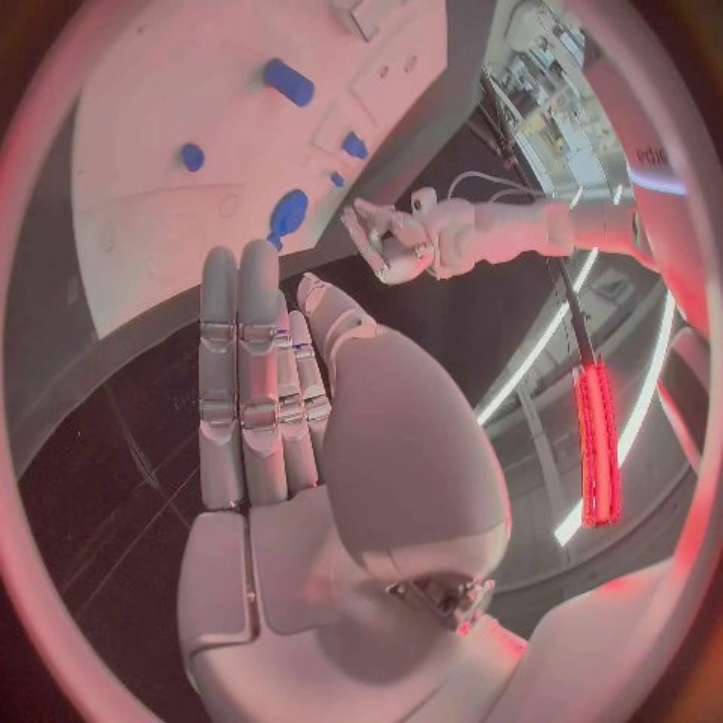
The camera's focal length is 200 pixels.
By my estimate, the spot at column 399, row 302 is 38.4 inches from the camera.
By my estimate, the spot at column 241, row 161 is 5.2 inches from the camera.
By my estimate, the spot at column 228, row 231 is 7.4 inches from the camera.
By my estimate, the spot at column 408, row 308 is 38.6 inches from the camera.
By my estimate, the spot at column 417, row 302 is 38.3 inches from the camera.
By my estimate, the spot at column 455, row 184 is 21.7 inches from the camera.
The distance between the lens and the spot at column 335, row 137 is 7.6 inches.
